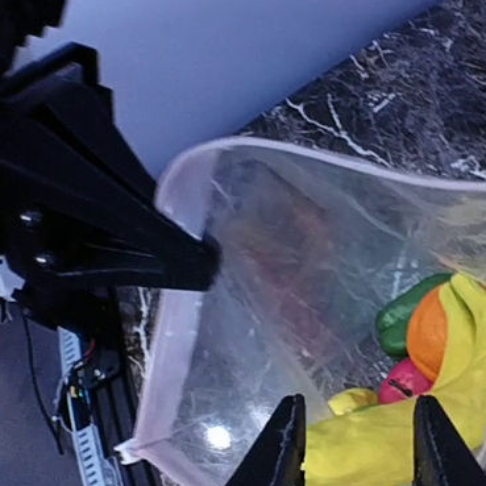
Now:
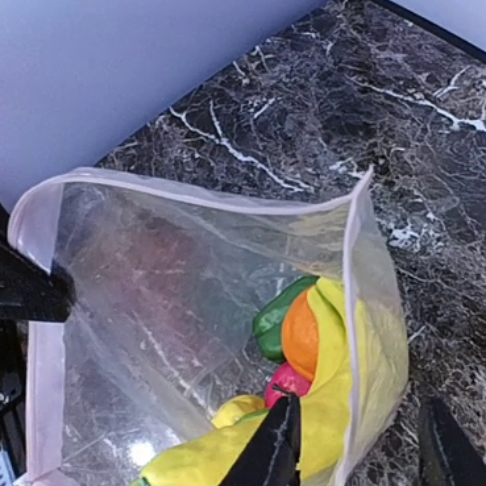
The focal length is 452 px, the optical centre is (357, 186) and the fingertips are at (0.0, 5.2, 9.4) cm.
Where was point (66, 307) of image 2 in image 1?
[211, 275]
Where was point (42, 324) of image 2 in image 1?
[179, 293]
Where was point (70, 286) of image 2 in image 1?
[218, 254]
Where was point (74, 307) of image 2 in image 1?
[218, 277]
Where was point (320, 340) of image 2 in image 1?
[448, 337]
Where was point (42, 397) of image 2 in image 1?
[166, 367]
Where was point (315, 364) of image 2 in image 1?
[440, 361]
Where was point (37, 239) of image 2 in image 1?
[187, 206]
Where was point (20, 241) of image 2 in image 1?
[168, 208]
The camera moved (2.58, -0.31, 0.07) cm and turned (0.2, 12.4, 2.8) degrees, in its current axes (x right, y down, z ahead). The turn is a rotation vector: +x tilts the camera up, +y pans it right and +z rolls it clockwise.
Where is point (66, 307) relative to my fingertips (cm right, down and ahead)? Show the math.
Match in image 1: (211, 275)
Lens distortion: too large to triangulate
Depth by eye ~ 11.7 cm
Right of the camera ~ -9.0 cm
Down from the camera ~ 3.8 cm
From the fingertips = (right, down, depth) - fingertips = (-9.0, 3.8, 11.7) - (0.0, 5.2, 9.4) = (-9.0, -1.4, 2.3) cm
If I closed now, would that point be between the fingertips? no
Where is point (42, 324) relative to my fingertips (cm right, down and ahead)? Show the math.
Match in image 1: (179, 293)
Lens distortion: too large to triangulate
Depth by eye ~ 12.6 cm
Right of the camera ~ -11.0 cm
Down from the camera ~ 4.8 cm
From the fingertips = (right, down, depth) - fingertips = (-11.0, 4.8, 12.6) - (0.0, 5.2, 9.4) = (-11.0, -0.4, 3.2) cm
If I closed now, would that point be between the fingertips? no
